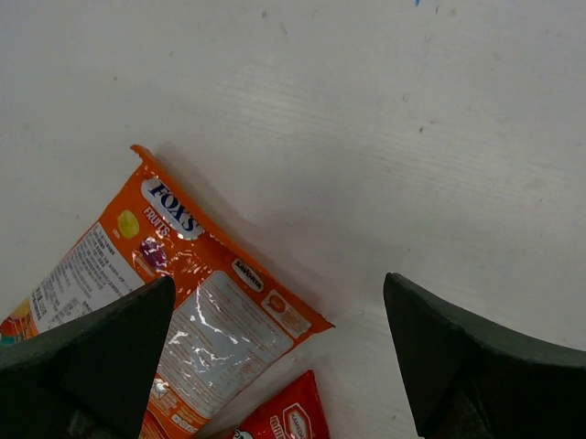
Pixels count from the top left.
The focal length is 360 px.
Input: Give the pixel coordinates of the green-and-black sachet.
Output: not found
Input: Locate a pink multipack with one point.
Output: not found
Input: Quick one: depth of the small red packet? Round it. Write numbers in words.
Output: nineteen centimetres
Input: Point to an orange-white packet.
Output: (192, 293)
